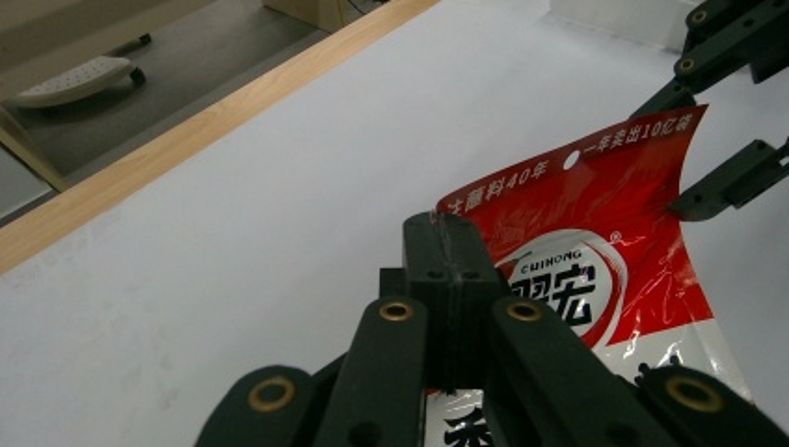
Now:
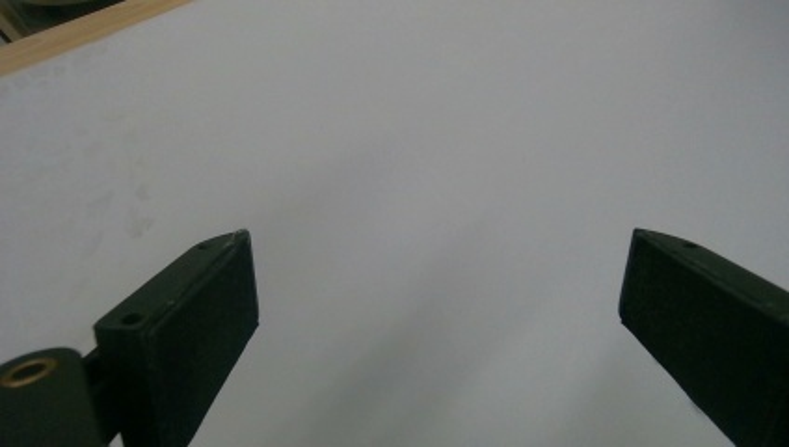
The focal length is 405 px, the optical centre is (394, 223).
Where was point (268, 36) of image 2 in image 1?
[257, 188]
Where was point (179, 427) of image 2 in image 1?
on the gripper
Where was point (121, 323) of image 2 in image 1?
on the gripper
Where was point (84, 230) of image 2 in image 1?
[121, 405]
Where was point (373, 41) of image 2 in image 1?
[346, 185]
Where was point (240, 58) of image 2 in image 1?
[235, 214]
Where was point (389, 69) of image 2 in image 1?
[363, 213]
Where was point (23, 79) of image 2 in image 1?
[52, 256]
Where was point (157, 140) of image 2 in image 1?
[173, 307]
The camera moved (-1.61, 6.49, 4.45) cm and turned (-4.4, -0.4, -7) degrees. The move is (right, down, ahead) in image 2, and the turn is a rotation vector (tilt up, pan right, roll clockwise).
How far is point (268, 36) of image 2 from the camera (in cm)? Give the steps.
In image 1: (257, 188)
Lens distortion: small
Without the rotation = (257, 188) rotated by (4.4, 0.4, 7) degrees = (266, 140)
Disparity in y = 140 - 36 = 104 px
Pixels from centre = 140 - 223 = -83 px
Depth = (focal length * move down - pixels from centre * move ahead) / disparity = (405 * 6.49 - (-83) * 4.45) / 104 = (2628.45 - (-369.35)) / 104 = 2997.8 / 104 = 28.8 cm
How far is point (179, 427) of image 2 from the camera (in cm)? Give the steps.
In image 1: it moves with the camera, so can't triangulate
Depth by eye ≈ 6.5 cm
